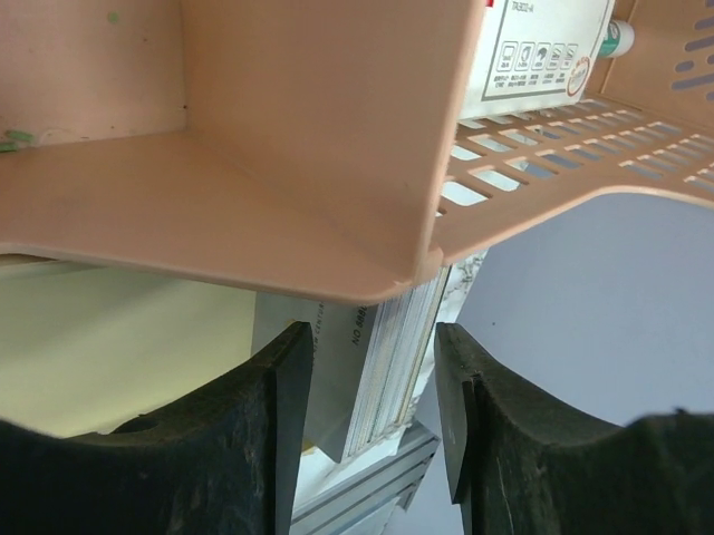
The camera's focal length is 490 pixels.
<question>Which object lies further away from the lens, point [220, 161] or point [551, 400]?</question>
<answer>Point [220, 161]</answer>
<question>Give me the depth of point [258, 171].</question>
<answer>4.5 inches</answer>
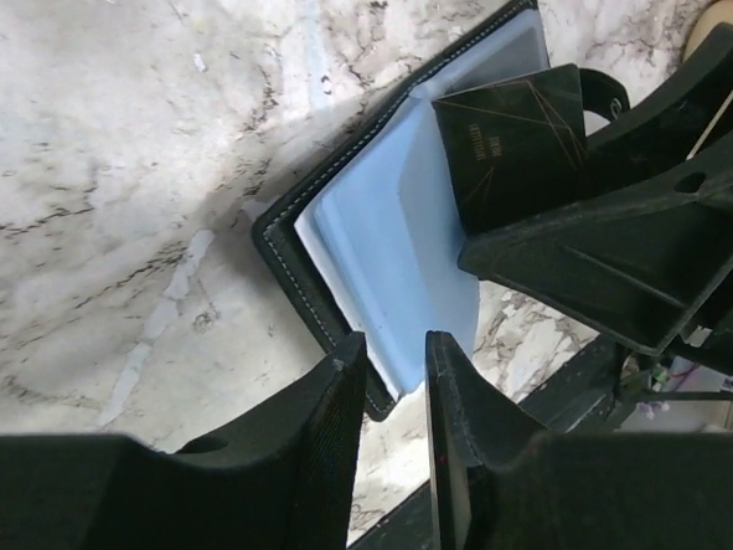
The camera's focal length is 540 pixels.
<question>Which object lies further away from the lens, point [287, 26] or point [517, 194]?</question>
<answer>Point [517, 194]</answer>
<question>Give me the depth of point [81, 73].</question>
<answer>5.1 inches</answer>
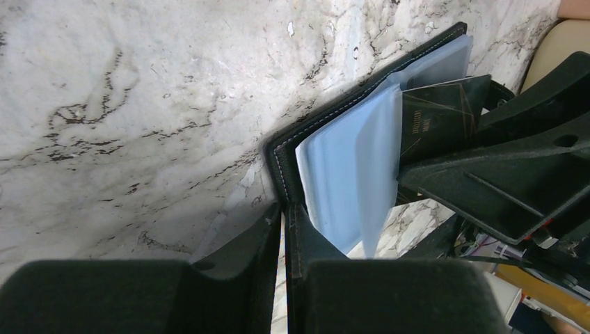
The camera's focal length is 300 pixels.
<question>Which object lies further away from the lens, point [368, 232] or point [197, 111]?</question>
<answer>Point [368, 232]</answer>
<question>Give me the depth of point [573, 232].</question>
<answer>6.6 inches</answer>
